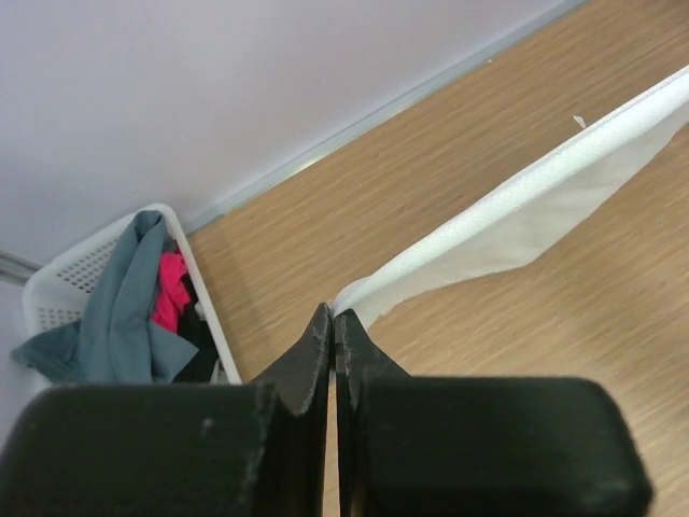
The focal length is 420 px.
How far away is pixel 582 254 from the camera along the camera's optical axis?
59.2 cm

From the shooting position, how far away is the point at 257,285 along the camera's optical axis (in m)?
0.670

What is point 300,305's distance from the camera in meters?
0.645

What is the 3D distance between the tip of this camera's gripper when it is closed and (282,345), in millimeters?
499

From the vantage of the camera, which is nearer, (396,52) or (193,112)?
(193,112)

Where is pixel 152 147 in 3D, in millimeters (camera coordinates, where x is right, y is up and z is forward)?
(-267, 157, 580)

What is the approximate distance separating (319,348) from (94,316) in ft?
1.833

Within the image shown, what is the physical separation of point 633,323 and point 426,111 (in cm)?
45.0

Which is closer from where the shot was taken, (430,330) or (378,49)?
(430,330)

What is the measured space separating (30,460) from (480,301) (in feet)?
1.992

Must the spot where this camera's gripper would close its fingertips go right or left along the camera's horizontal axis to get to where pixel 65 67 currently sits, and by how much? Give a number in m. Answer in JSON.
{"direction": "left", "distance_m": 0.294}

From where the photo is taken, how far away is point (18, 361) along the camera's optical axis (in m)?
0.560

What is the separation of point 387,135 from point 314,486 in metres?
0.707

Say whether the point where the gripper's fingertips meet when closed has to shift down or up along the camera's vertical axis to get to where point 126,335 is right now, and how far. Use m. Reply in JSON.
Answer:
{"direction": "down", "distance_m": 0.073}

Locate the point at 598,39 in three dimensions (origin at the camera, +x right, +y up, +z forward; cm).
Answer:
(43.0, 37.7, 71.1)

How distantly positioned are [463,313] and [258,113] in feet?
1.366

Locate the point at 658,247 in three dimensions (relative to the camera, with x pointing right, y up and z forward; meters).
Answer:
(0.431, 0.019, 0.576)

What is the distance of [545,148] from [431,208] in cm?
20.4

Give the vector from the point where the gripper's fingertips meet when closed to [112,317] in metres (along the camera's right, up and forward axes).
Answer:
(-0.285, -0.051, 0.369)

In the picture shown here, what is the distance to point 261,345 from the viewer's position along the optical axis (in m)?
0.635

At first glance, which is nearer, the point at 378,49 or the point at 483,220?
the point at 483,220

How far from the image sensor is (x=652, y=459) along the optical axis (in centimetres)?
49.5

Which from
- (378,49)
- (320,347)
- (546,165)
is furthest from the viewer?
(378,49)

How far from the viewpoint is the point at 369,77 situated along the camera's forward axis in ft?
2.223

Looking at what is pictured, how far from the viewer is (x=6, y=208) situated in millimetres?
546

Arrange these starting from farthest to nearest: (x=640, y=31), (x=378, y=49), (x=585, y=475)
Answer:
(x=640, y=31), (x=378, y=49), (x=585, y=475)

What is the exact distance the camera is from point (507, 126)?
68.5 cm
